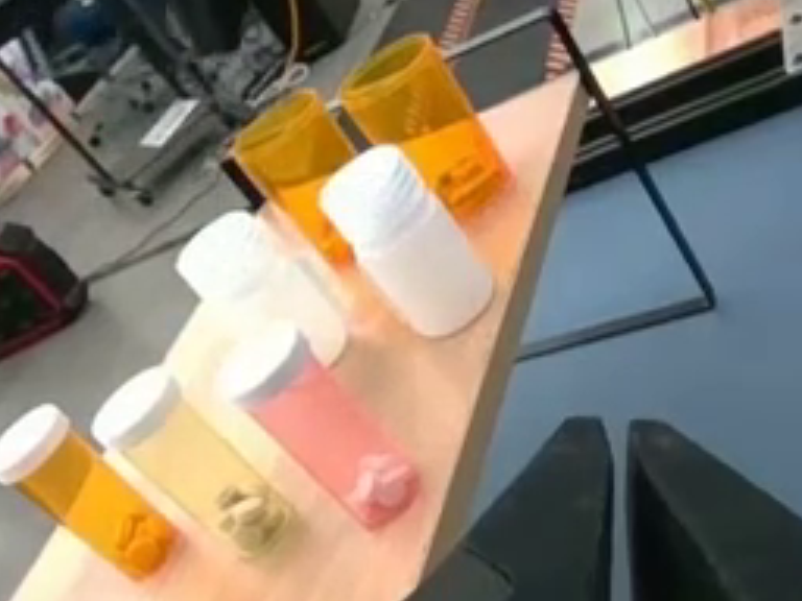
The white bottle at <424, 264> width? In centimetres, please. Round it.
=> About 3 centimetres, judging by the image.
